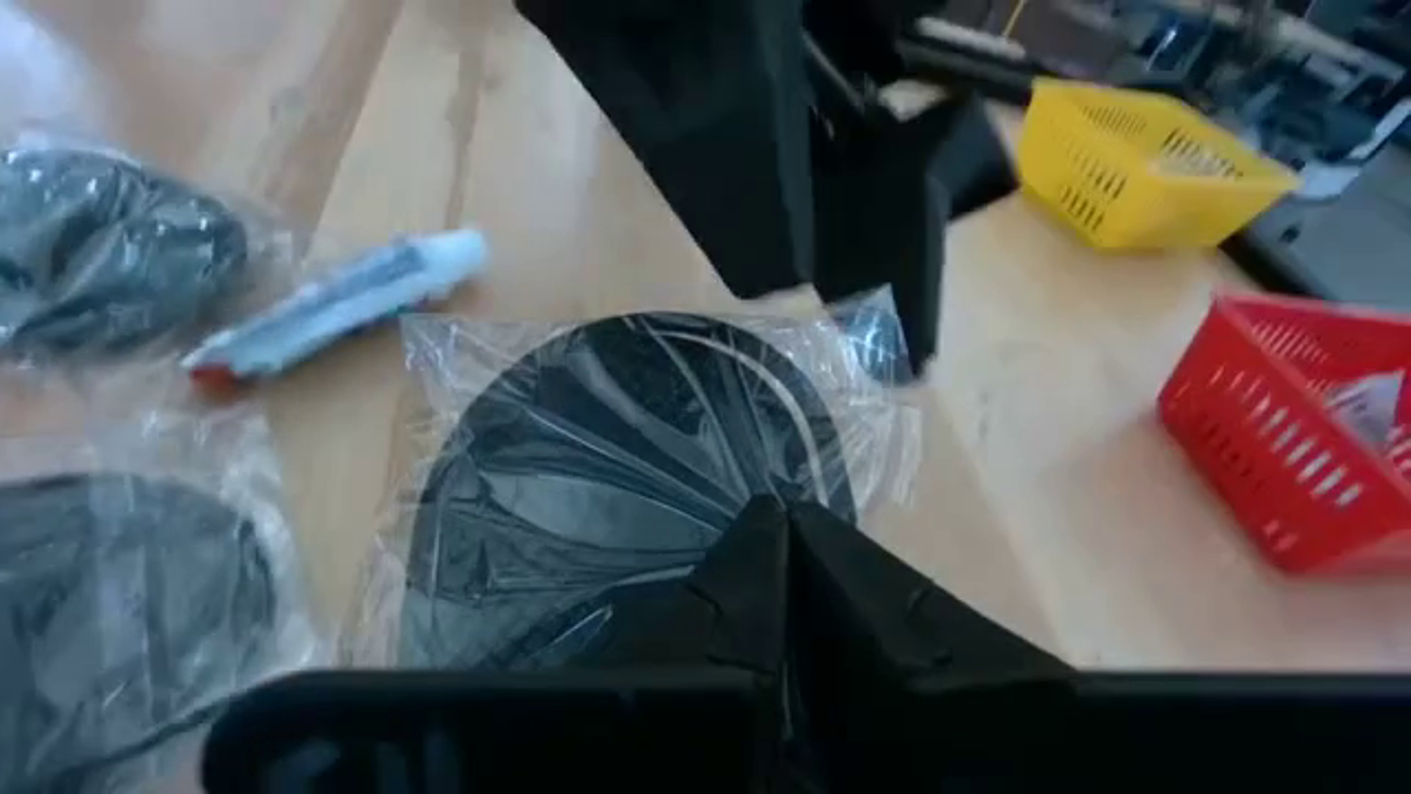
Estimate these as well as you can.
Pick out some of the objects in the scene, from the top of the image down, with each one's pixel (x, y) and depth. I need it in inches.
- yellow plastic basket: [1125, 168]; 15.5 in
- toothpaste tube: [404, 274]; 8.6 in
- red plastic basket: [1244, 402]; 10.8 in

